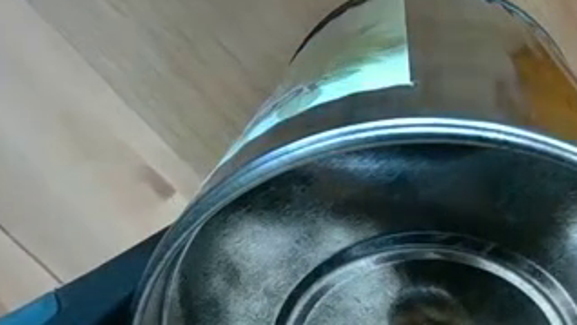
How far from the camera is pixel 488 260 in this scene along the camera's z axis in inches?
2.93

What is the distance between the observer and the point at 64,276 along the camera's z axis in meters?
0.36

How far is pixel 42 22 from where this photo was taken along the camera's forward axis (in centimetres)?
32.3

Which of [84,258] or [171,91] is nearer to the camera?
[171,91]

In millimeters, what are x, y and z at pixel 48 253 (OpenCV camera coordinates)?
(-132, 51, 353)

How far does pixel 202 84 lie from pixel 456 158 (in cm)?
11.5

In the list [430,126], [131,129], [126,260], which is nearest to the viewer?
[430,126]

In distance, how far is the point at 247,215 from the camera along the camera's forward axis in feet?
0.26

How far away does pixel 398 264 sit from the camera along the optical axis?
0.08 m

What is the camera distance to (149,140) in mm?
332

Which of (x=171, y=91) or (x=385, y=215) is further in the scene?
(x=171, y=91)

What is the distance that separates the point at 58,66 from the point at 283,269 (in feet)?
0.92

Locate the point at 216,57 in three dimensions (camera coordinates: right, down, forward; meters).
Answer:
(-0.020, -0.030, 0.171)

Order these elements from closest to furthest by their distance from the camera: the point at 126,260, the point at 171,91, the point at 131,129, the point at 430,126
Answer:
the point at 430,126 → the point at 126,260 → the point at 171,91 → the point at 131,129

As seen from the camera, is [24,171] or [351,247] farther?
[24,171]

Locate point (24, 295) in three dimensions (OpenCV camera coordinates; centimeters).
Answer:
(-14.8, 7.5, 36.0)

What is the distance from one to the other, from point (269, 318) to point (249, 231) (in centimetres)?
1.4

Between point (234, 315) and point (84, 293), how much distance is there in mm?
20

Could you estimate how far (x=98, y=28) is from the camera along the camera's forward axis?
17.2cm

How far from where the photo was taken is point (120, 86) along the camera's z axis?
17.6cm

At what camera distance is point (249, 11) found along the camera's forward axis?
167mm

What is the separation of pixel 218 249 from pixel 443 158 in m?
0.03

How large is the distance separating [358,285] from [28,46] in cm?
29.5
